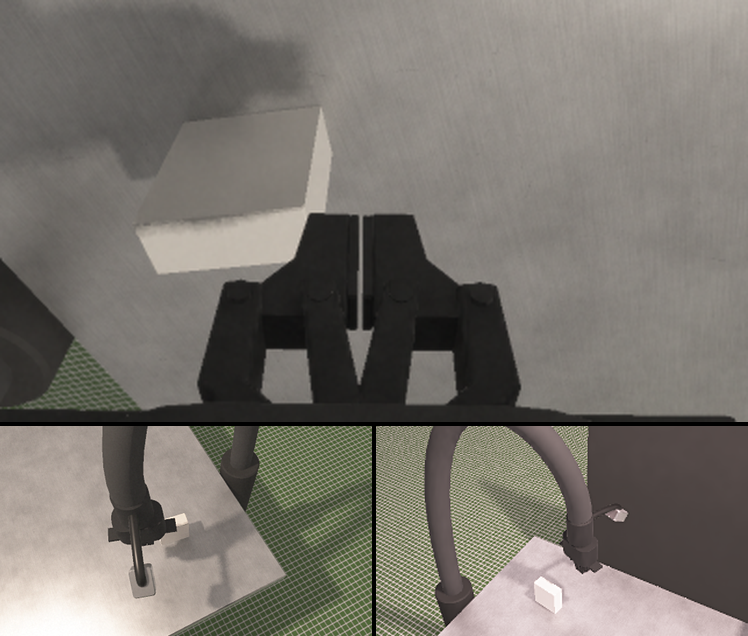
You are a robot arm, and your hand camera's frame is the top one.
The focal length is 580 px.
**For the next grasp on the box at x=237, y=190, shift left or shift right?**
left

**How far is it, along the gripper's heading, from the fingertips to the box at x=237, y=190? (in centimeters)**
6.2

